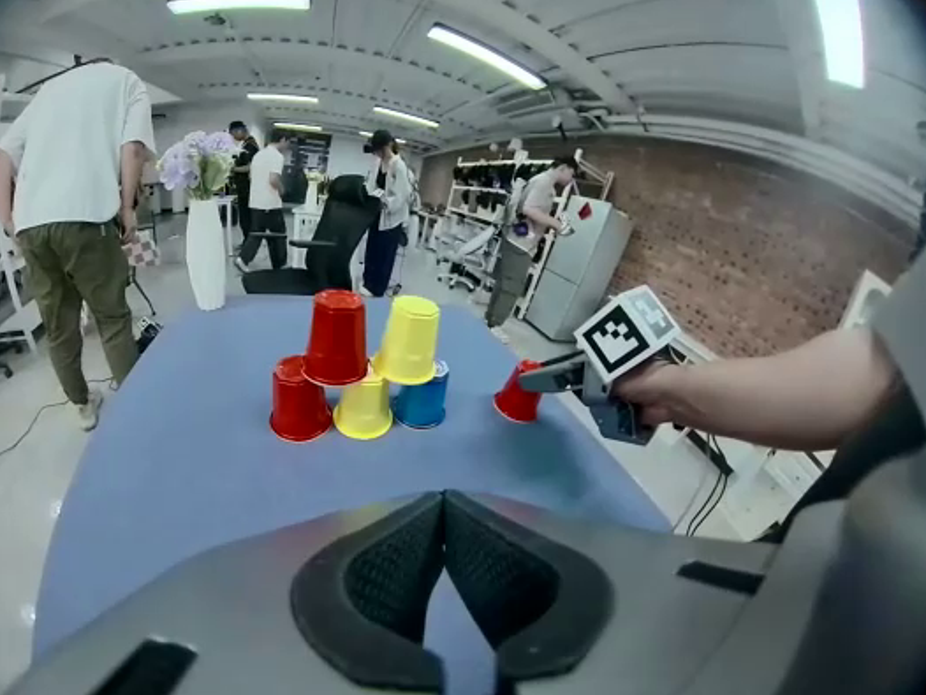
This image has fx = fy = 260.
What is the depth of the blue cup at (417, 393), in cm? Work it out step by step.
True size ≈ 5.7 cm
Opposite edges: (399, 392), (445, 396)
Size in the image = √((445 - 399)² + (396 - 392)²) = 46 px
Depth = focal length × true size / size in the image = 260 × 5.7 / 46 = 32.2 cm
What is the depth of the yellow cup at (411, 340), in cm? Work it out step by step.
True size ≈ 5.3 cm
Opposite edges: (385, 338), (435, 343)
Size in the image = √((435 - 385)² + (343 - 338)²) = 50 px
Depth = focal length × true size / size in the image = 260 × 5.3 / 50 = 27.6 cm
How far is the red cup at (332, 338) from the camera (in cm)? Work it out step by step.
True size ≈ 5.1 cm
Opposite edges: (310, 338), (365, 338)
Size in the image = 365 - 310 = 55 px
Depth = focal length × true size / size in the image = 260 × 5.1 / 55 = 24.1 cm
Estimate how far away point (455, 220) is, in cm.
441.9
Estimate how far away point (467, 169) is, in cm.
395.4
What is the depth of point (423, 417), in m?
0.331
